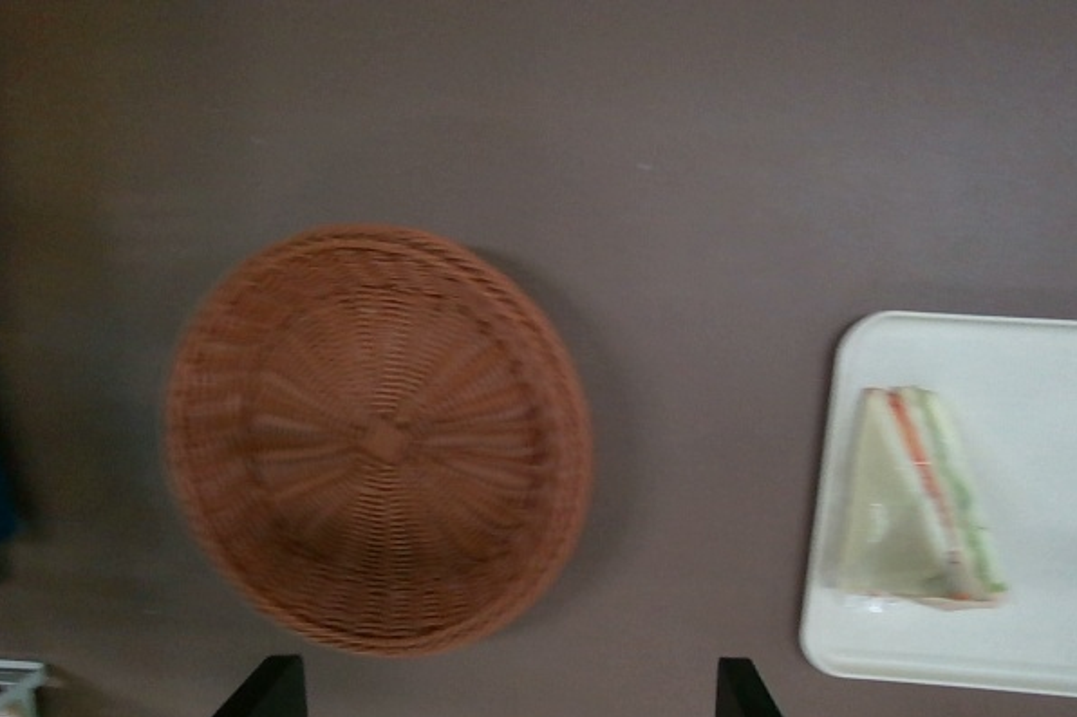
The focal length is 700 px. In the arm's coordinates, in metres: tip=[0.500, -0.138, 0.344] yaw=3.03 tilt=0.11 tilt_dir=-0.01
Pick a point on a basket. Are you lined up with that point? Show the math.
Basket: pixel (380, 432)
Spot straight below the gripper: (599, 431)
Gap right in the picture: about -0.156 m
Gap up in the picture: about 0.001 m
Picture right, in the arm's axes = (cos(yaw), sin(yaw)) = (cos(3.03), sin(3.03)) = (-0.994, 0.111)
Picture up, in the arm's axes = (-sin(yaw), cos(yaw)) = (-0.111, -0.994)
Move = gap right * picture right + gap up * picture up = -0.156 * (-0.994, 0.111) + 0.001 * (-0.111, -0.994) = (0.155, -0.018) m
New position = tip + move = (0.500, -0.138) + (0.155, -0.018) = (0.655, -0.156) m
Distance to move = sqrt(0.155^2 + (-0.018)^2) = 0.156 m
Lined up (within 0.02 m)? 0.156 >= 0.02, so no
